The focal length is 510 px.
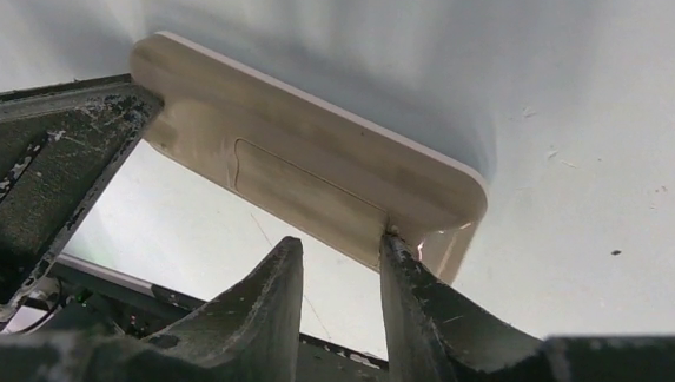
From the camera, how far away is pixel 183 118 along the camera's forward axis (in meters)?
0.17

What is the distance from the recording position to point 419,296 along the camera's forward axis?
0.314 feet

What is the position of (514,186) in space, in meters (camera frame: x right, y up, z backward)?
(0.051, 0.001, -0.145)

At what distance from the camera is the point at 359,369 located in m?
0.24

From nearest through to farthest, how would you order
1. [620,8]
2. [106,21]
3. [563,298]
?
[620,8], [563,298], [106,21]

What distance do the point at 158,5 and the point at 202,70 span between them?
0.03m

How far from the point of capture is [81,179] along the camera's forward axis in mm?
165

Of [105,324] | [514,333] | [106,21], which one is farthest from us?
[105,324]

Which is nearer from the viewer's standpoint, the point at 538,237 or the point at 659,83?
the point at 659,83

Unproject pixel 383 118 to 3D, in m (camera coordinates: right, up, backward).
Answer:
(0.014, 0.022, -0.155)

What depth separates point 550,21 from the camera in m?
0.12

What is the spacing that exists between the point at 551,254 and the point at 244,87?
0.11 metres

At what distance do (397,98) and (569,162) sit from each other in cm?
5.1

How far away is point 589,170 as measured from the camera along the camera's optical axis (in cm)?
13.1

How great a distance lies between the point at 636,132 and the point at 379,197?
0.07 metres

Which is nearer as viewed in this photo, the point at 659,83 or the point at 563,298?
the point at 659,83

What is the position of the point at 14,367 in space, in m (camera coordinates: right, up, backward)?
(-0.021, -0.011, -0.033)

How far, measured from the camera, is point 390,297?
0.391 ft

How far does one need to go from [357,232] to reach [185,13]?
0.316 feet

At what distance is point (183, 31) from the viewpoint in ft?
0.59

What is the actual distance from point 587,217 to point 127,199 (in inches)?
8.76

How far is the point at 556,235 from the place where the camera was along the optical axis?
147 millimetres

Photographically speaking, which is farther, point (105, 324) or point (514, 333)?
point (105, 324)
